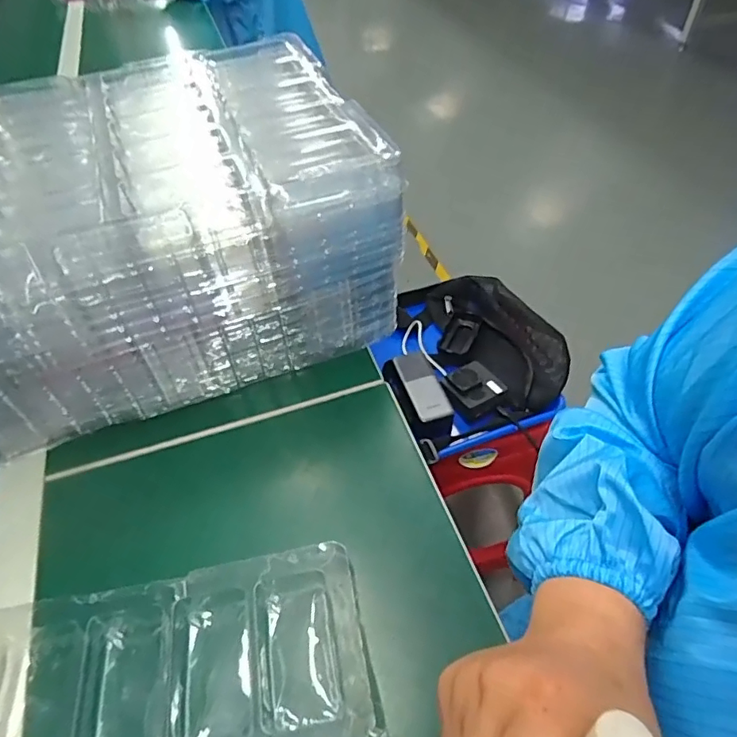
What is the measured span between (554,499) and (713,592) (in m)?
0.098

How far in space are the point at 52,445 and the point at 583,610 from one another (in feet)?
1.399

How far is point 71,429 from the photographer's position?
17.67 inches

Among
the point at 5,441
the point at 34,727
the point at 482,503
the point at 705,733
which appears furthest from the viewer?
the point at 482,503

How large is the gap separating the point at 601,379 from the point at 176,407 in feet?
1.174

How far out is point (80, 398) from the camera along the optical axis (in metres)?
0.422

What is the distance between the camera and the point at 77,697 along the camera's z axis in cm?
32.5

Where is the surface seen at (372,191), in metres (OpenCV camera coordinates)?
(0.003, -0.132, 0.388)

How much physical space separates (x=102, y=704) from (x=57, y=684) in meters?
0.036

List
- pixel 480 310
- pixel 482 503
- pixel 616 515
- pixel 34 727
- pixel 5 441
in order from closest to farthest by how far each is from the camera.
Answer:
pixel 616 515 → pixel 34 727 → pixel 5 441 → pixel 480 310 → pixel 482 503

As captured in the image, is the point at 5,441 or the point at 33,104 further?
the point at 33,104

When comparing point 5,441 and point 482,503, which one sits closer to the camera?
point 5,441

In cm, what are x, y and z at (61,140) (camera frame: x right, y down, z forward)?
(-26.9, -20.0, 45.4)

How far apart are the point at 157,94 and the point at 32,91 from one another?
0.118 meters

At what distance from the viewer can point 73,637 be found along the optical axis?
13.74 inches

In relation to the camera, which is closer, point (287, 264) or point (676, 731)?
point (676, 731)

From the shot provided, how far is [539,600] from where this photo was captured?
0.922ft

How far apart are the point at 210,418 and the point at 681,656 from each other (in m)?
0.382

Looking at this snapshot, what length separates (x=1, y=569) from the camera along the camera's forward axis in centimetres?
39.1

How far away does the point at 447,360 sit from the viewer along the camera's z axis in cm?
83.8

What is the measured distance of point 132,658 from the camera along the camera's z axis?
0.340 meters

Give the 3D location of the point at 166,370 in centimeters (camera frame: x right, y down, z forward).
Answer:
(-17.1, 0.2, 43.9)

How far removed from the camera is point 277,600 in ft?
1.169
